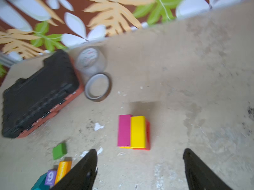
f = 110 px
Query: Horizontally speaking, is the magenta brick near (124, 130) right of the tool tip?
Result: no
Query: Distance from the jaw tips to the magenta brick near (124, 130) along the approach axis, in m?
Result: Moving straight along its axis, the tool tip reaches the level of the magenta brick near (124, 130) after 0.109 m.
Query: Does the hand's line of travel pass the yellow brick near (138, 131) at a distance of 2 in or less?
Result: no
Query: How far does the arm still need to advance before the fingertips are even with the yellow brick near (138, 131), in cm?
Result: The yellow brick near (138, 131) lies ahead of the gripper tips, along the gripper axis, by 10.0 cm.
